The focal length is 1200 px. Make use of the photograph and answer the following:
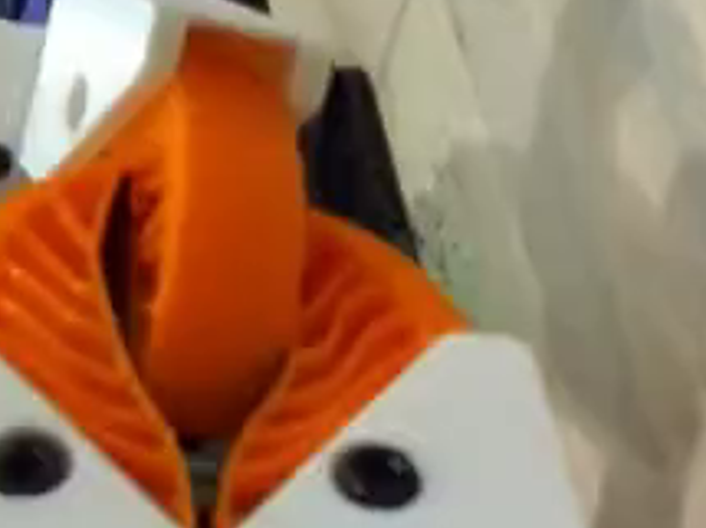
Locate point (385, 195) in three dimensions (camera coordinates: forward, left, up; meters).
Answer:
(0.435, -0.011, 0.025)

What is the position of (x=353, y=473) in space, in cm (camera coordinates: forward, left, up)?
(14.5, 0.0, -2.4)

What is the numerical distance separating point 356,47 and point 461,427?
339mm

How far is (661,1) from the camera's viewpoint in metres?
0.317

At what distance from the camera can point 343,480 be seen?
14.4 cm

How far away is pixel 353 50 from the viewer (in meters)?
0.472

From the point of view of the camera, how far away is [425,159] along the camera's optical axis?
1.390ft

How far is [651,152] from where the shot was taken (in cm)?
32.1

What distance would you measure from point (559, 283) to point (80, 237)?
21.3 cm

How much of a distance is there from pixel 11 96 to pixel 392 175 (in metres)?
0.240

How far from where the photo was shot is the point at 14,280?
0.528 feet

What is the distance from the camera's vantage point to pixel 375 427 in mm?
146

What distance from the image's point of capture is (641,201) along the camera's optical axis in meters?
0.326

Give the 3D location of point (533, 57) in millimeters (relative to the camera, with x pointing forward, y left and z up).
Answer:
(366, -53, 62)

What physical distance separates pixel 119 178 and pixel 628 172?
0.618 ft

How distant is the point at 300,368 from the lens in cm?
16.0

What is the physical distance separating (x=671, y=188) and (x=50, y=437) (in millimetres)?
213

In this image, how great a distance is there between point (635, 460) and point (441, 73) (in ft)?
0.480
